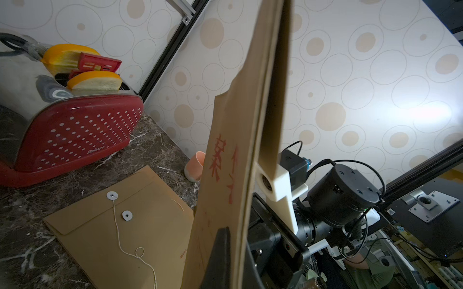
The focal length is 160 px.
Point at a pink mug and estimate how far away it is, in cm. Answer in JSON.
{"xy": [193, 167], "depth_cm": 62.5}
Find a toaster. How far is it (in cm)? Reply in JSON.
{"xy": [63, 128], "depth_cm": 28.4}
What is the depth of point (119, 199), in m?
0.409
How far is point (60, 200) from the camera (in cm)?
33.3
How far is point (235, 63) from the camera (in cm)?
67.8
